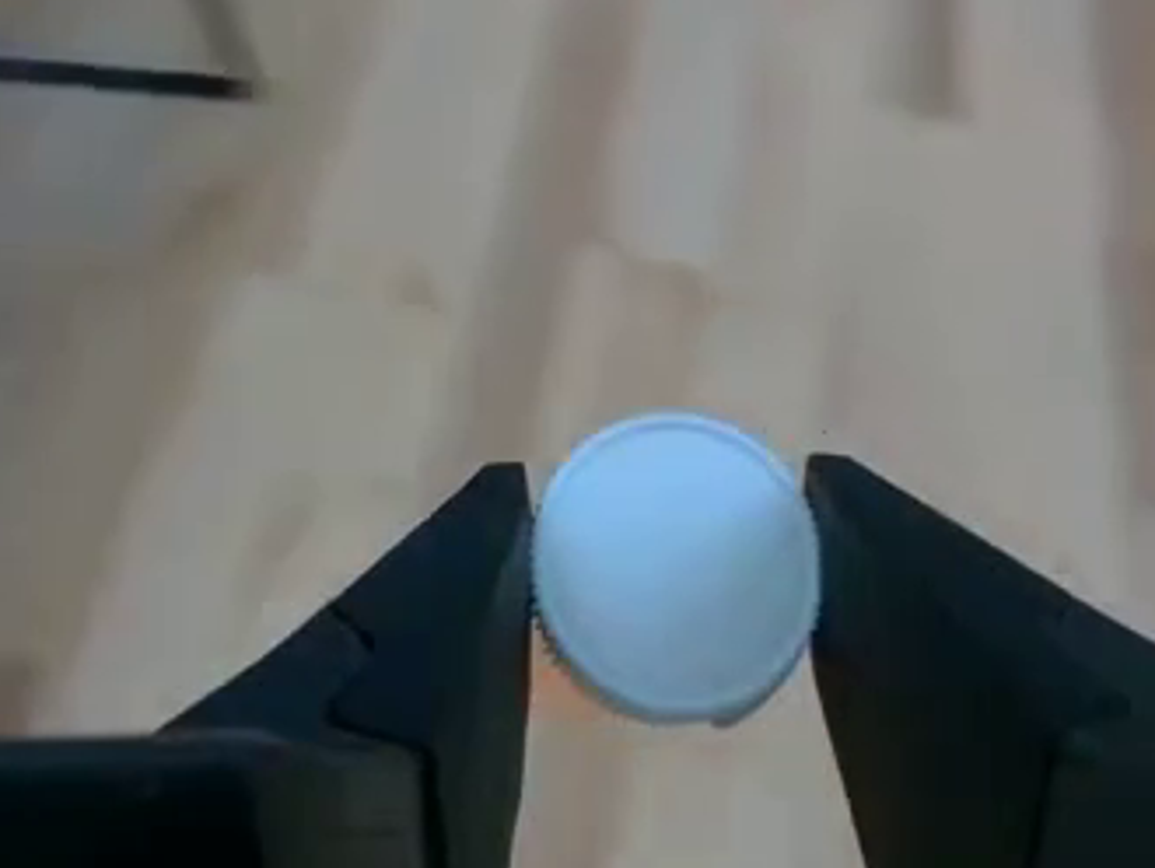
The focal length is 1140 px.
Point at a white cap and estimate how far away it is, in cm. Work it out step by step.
Position in the image: (673, 565)
Edge pixels: (677, 414), (677, 722)
Size in the image = 722 - 414 = 308 px
Actual size ~ 2.6 cm
Depth = focal length * actual size / size in the image = 1140 * 2.6 / 308 = 9.6 cm
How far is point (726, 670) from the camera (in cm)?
9.3
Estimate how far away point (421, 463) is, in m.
0.373
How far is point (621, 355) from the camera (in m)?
0.389
